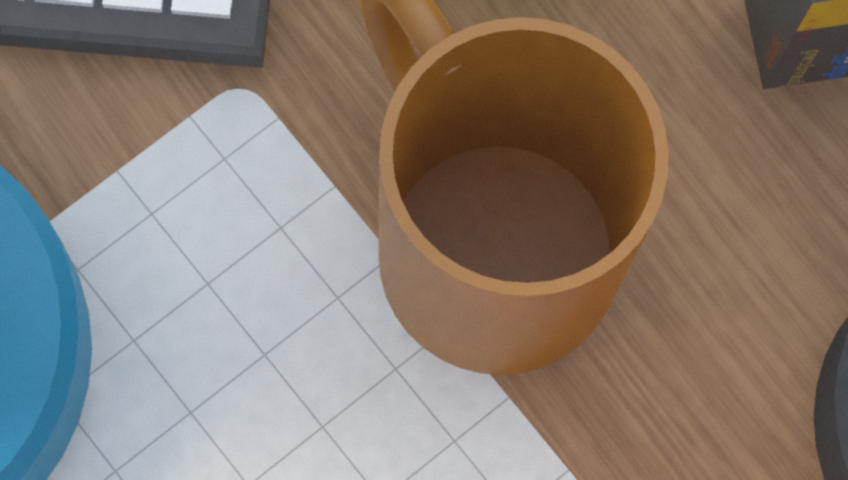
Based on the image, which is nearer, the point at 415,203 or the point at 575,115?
the point at 575,115

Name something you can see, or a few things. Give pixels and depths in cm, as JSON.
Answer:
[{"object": "mug", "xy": [508, 182], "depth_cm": 58.4}]

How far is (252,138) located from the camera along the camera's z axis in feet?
1.935

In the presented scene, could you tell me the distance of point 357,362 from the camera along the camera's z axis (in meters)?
0.575

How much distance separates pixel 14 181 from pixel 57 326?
0.137 feet

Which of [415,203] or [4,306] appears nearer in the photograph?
[4,306]

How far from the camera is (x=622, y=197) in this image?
546 millimetres

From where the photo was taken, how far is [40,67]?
1.947 ft

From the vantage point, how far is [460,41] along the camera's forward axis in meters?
0.492

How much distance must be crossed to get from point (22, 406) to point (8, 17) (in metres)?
0.114

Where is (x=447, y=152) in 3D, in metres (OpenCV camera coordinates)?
(0.006, -0.024, 0.579)

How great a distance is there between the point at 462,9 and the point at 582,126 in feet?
0.240

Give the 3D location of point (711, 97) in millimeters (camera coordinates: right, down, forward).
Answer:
(81, -40, 596)

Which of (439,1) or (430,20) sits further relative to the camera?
(439,1)

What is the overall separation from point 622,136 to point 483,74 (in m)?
0.038

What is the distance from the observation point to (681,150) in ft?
1.943

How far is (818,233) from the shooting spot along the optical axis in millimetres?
587

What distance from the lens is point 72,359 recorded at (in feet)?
1.777
